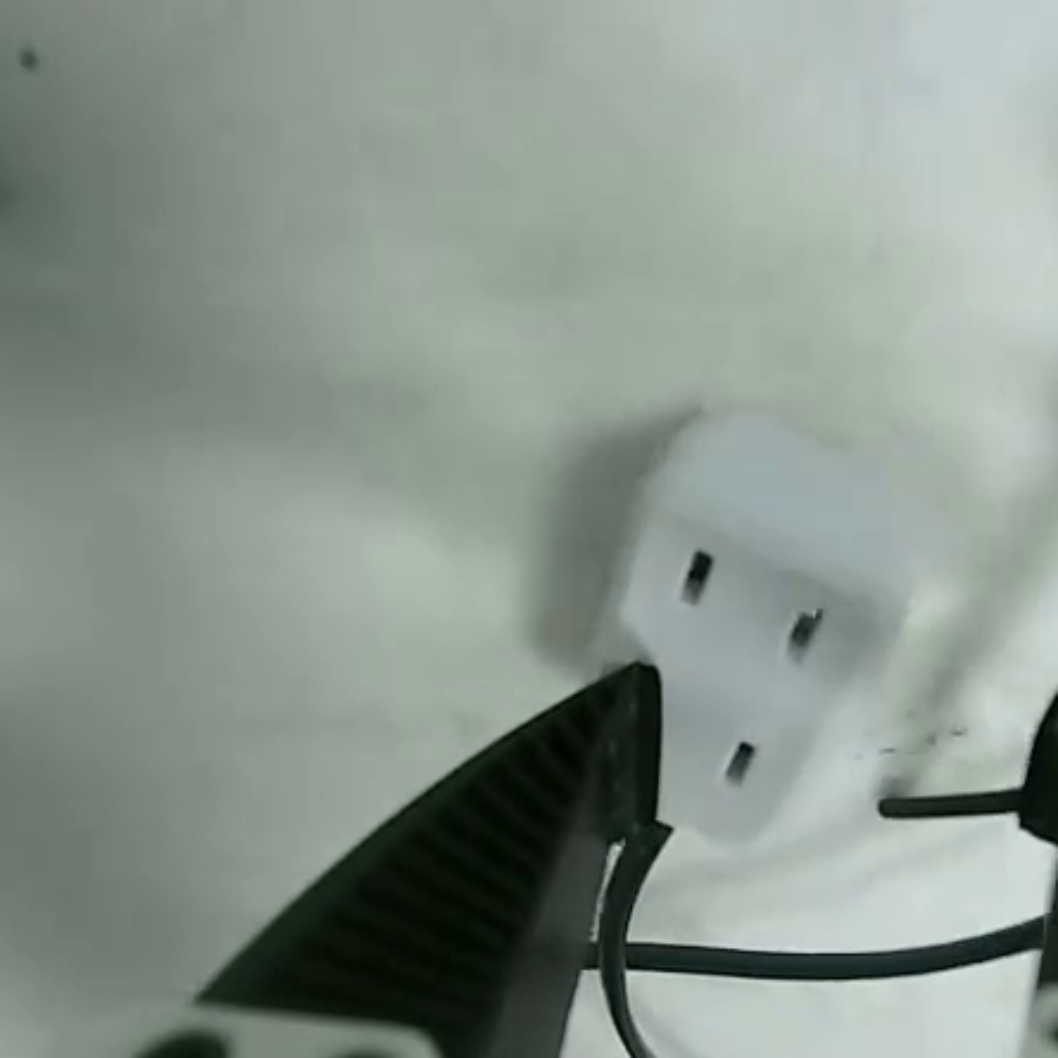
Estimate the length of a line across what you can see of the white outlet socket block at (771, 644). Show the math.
Real span ≈ 4.2 cm
Edge pixels: (616, 577), (906, 703)
Span in the image = √((906 - 616)² + (703 - 577)²) = 316 px
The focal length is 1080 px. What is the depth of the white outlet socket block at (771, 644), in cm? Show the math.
Depth = focal length × real span / span in the image = 1080 × 4.2 / 316 = 14.4 cm
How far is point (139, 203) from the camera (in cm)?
10.6
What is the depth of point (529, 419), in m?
0.119
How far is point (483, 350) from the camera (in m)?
0.114
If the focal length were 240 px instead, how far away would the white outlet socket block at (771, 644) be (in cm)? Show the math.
Depth = focal length × real span / span in the image = 240 × 4.2 / 316 = 3.2 cm
